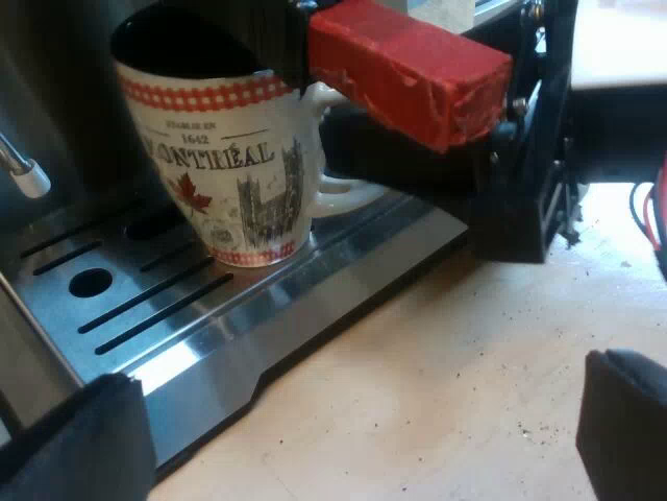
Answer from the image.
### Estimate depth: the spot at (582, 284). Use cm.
34.6 centimeters

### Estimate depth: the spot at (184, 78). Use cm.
21.4 centimeters

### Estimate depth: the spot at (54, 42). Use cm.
28.7 centimeters

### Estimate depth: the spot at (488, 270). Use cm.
35.7 centimeters

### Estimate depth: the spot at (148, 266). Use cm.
29.2 centimeters

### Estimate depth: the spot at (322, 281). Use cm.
28.9 centimeters

